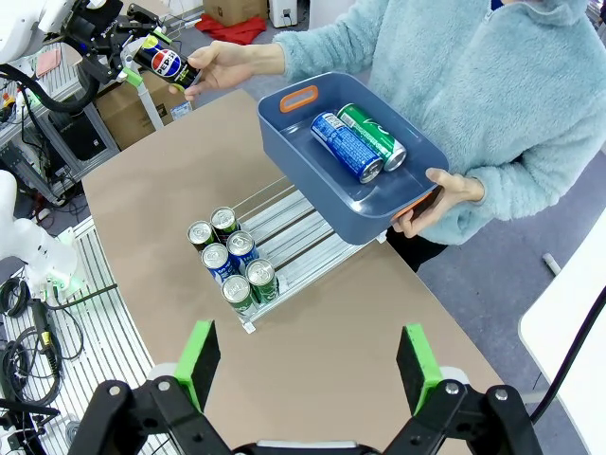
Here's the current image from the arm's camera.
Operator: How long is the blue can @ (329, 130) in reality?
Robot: 14.0 centimeters
